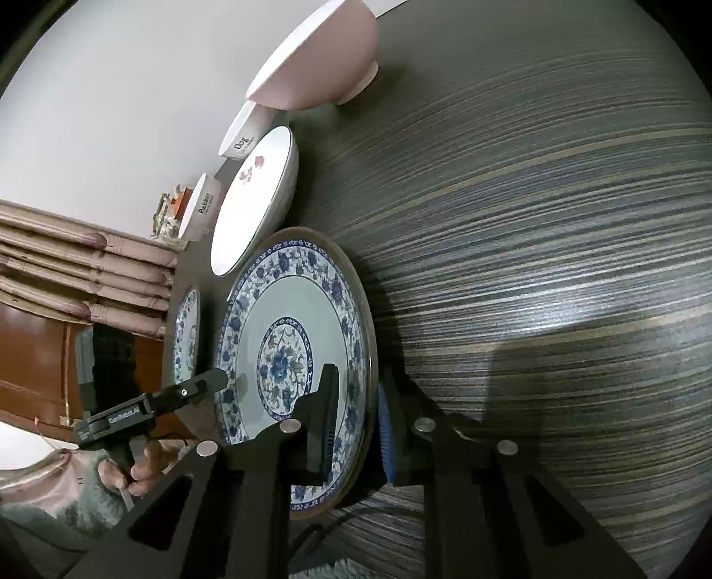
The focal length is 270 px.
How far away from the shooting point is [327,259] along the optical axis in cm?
14.5

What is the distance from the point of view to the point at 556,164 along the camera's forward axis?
0.09 m

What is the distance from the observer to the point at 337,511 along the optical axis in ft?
0.42

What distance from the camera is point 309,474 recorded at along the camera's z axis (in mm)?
62

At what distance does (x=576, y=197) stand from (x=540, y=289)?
0.144ft

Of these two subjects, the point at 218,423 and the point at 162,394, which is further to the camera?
the point at 218,423

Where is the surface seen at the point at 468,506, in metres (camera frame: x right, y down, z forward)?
(0.024, 0.044, 0.044)

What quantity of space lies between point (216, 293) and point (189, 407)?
0.632 ft

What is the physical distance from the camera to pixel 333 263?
14.0cm

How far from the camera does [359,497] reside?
12.0 cm

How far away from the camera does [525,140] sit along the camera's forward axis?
9.6 cm

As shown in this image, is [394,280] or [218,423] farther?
[218,423]

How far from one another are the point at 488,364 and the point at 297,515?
12.4 centimetres

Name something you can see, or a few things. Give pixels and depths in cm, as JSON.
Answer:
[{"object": "blue-and-white flowered plate", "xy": [285, 303], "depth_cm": 18.6}]

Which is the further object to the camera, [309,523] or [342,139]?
[342,139]

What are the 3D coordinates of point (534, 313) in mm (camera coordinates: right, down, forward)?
(66, 4, 87)

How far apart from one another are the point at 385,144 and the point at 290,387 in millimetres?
171

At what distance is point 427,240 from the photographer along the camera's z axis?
0.416 ft
